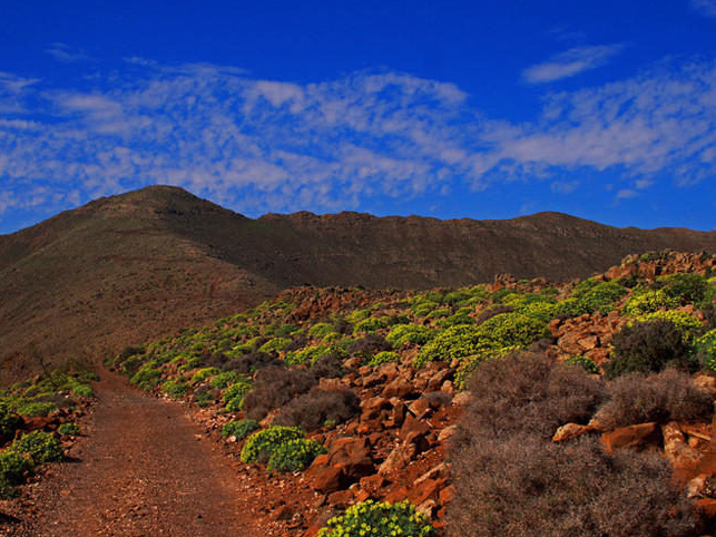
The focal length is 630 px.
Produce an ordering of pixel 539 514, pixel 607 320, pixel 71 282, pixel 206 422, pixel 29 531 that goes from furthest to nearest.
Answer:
pixel 71 282, pixel 206 422, pixel 607 320, pixel 29 531, pixel 539 514

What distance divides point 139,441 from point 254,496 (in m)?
4.70

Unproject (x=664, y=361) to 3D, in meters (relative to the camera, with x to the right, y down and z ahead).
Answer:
(3.68, 1.12, 7.80)

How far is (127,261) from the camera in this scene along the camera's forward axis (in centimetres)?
5497

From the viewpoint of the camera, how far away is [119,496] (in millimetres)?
7639

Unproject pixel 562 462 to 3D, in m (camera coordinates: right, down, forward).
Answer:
(1.58, 1.50, 4.99)

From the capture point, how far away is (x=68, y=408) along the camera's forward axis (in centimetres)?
1499

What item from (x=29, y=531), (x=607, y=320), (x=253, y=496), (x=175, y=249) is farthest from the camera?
(x=175, y=249)

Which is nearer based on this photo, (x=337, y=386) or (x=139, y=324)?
(x=337, y=386)

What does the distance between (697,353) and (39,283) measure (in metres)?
51.6

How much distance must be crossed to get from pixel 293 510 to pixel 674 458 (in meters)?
3.86

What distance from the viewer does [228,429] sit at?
1197cm

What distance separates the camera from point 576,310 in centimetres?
1389

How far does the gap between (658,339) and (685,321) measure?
4.52ft

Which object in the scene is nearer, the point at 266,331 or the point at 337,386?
the point at 337,386

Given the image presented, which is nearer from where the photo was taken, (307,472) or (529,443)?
(529,443)

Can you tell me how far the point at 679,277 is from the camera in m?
13.9

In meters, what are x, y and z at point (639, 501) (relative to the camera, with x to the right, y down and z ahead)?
(1.97, 1.63, 4.53)

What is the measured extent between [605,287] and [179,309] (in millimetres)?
32245

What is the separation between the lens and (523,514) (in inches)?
185

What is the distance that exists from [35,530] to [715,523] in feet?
20.6

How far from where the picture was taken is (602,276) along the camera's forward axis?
1941 cm

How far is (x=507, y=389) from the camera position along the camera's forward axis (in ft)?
24.0
